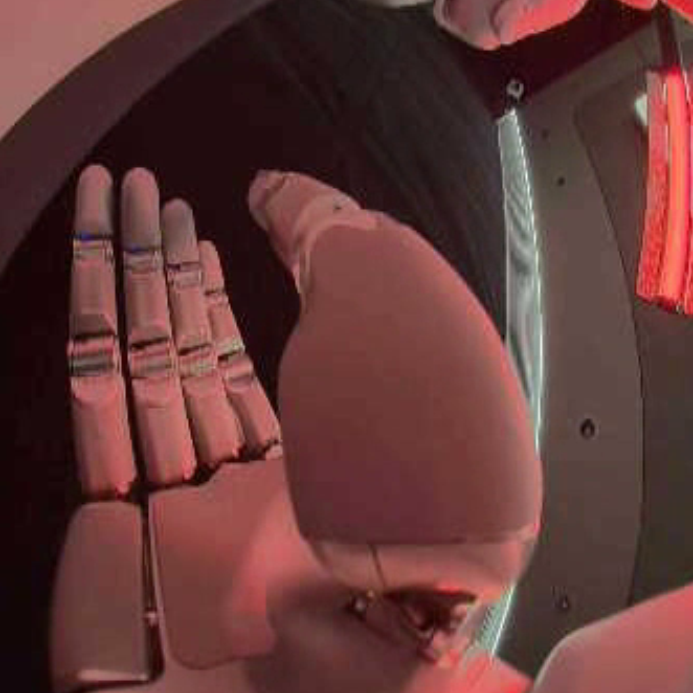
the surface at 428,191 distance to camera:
1.106 meters
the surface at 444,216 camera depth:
1.170 meters
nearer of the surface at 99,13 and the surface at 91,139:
the surface at 99,13
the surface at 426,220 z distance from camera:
1.061 meters
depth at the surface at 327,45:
0.822 meters
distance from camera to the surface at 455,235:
1.209 meters
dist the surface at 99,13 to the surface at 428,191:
1.204 meters
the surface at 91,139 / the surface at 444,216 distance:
1.259 meters
